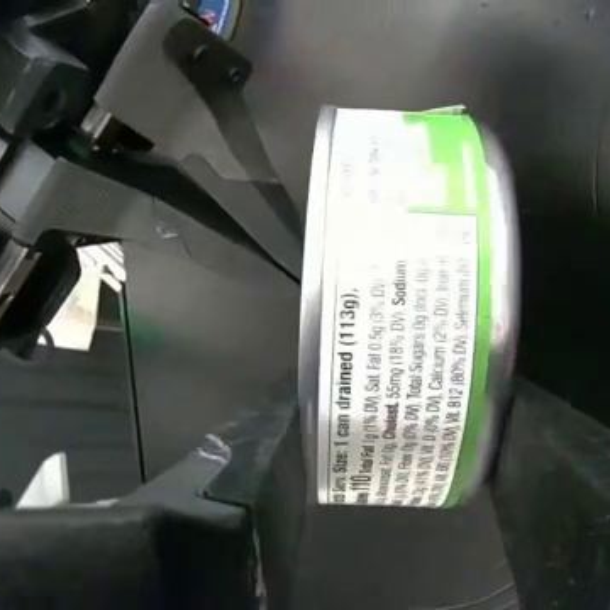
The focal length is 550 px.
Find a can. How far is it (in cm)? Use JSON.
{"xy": [412, 236], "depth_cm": 8.7}
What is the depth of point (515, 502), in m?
0.085
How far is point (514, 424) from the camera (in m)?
0.086
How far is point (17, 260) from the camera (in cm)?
16.1
